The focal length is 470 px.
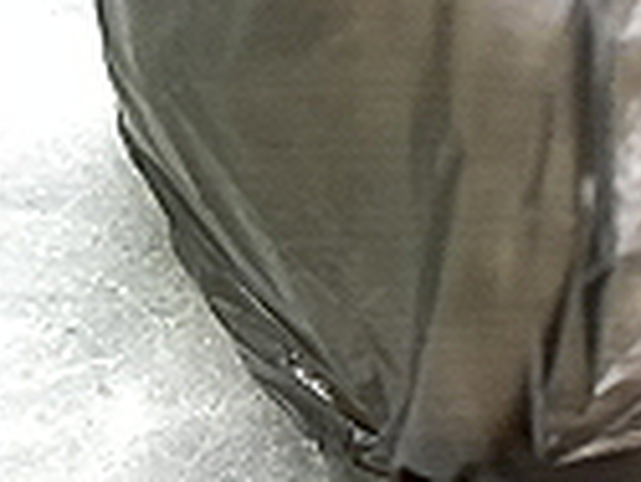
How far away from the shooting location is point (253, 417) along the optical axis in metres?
0.228

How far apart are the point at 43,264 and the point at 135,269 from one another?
0.034 metres

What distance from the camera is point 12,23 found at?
0.202m

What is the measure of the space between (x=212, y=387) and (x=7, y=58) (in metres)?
0.164

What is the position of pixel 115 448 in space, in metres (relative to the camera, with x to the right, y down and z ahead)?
(-0.087, 0.089, 0.207)

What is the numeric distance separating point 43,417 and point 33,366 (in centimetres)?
2.1

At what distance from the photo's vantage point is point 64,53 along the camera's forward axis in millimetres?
209

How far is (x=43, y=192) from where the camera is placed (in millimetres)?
202

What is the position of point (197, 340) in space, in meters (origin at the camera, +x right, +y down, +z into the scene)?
(-0.056, 0.046, 0.220)

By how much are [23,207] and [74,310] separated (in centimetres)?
4.6

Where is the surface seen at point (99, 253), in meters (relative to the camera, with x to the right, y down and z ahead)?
(-0.094, 0.006, 0.208)

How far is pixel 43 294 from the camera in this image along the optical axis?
0.656 ft

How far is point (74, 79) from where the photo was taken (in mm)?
209

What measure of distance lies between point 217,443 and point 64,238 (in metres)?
0.114

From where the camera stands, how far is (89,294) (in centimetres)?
20.6

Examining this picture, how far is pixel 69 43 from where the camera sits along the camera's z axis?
0.209 m

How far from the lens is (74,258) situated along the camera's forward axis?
20.4 cm

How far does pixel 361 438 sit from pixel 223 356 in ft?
0.304
